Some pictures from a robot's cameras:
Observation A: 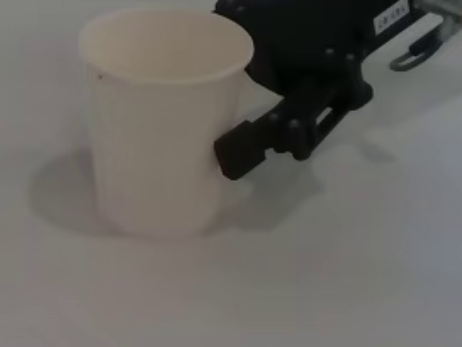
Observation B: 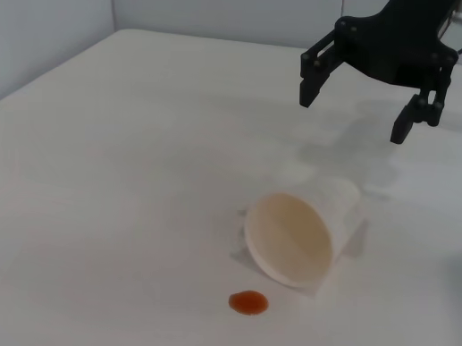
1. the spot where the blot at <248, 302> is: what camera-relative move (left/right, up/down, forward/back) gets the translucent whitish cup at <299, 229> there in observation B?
4.0cm to the left, 4.5cm down and 4.9cm back
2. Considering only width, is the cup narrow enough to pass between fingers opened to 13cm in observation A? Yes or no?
Yes
